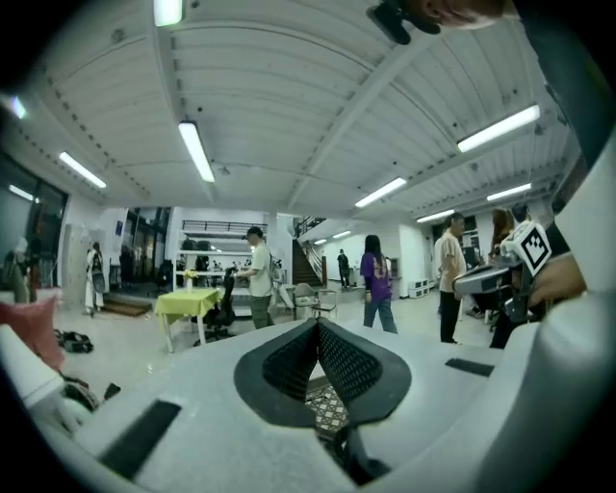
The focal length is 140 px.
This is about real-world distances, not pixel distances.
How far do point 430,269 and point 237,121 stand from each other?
702.7 cm

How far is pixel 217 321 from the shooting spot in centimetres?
165.2

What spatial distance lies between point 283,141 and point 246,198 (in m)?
2.179

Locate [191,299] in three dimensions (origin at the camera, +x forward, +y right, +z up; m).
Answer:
(1.356, -1.436, -0.616)

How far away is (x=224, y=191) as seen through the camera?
301.8 centimetres

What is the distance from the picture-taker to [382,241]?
470.7 centimetres

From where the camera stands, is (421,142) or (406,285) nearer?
(421,142)

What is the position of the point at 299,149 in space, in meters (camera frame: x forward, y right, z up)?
(1.988, -0.215, 1.500)

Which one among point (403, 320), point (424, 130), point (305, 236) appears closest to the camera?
point (424, 130)

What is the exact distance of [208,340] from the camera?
1.679 meters

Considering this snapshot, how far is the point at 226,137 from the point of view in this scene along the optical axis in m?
1.564

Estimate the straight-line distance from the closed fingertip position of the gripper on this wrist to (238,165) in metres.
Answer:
2.536

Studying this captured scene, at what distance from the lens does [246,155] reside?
2006 mm

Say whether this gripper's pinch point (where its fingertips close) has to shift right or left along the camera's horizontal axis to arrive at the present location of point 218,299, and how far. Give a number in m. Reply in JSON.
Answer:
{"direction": "left", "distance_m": 1.532}

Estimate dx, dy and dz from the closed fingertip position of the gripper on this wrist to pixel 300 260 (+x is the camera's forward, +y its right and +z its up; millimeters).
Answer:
(5969, -556, -499)

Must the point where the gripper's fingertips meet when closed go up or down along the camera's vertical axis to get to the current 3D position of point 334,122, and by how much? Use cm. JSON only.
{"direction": "up", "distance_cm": 161.2}

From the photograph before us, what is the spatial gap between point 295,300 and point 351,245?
379.3 cm

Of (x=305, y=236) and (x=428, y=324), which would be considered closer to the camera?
(x=428, y=324)

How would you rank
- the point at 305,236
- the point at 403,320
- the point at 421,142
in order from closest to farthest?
the point at 421,142 < the point at 403,320 < the point at 305,236

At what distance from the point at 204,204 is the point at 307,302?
350.2 centimetres

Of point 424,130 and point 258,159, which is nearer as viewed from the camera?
point 424,130

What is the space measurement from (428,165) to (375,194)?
1.205 m

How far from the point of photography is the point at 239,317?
9.267 feet

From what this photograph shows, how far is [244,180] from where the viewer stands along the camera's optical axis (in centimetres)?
270.0

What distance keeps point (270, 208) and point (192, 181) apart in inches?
77.16

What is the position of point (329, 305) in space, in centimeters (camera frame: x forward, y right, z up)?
(259.0, 29.3, -108.5)

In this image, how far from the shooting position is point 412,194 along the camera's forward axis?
324.4 cm
